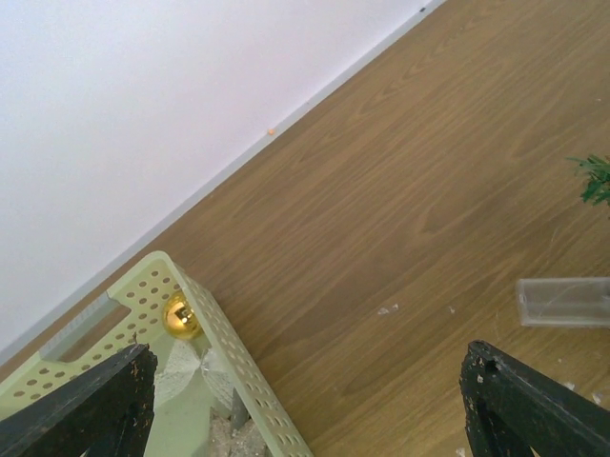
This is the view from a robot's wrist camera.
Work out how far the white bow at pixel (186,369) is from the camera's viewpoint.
34.9cm
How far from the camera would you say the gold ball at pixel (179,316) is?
34.8cm
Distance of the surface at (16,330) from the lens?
49.1cm
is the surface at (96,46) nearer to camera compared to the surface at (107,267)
yes
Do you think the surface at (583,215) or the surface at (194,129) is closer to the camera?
the surface at (583,215)
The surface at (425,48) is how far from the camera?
45.4cm
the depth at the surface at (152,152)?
43.8cm
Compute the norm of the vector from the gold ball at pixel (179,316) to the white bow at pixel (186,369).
5.1cm
